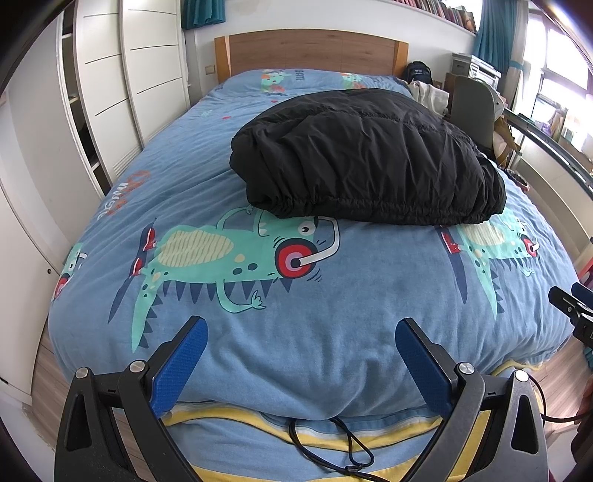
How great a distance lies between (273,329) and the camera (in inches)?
10.10

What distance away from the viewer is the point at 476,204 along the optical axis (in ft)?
0.97

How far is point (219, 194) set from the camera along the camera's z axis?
403 millimetres

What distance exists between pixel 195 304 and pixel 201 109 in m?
1.16

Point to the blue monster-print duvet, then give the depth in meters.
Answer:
(334, 315), 0.268 meters

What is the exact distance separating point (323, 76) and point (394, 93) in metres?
1.19

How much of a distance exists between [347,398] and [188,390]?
0.18 m

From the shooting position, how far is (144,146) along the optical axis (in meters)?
1.02

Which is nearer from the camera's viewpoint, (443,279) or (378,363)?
(378,363)

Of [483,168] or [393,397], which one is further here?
[483,168]

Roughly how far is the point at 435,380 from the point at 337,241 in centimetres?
27.0

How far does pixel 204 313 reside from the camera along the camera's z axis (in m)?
0.26

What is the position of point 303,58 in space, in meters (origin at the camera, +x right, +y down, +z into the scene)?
(0.018, -1.480, 1.266)

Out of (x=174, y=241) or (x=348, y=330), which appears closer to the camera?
(x=348, y=330)

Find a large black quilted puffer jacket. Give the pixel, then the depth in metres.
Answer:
(367, 156), 0.268 metres

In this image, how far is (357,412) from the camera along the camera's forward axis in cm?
22.0

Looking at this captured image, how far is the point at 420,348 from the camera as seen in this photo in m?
0.08

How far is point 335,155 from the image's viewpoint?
0.27 m

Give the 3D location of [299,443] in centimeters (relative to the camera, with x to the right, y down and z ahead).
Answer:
(-0.2, 22.4, 19.5)
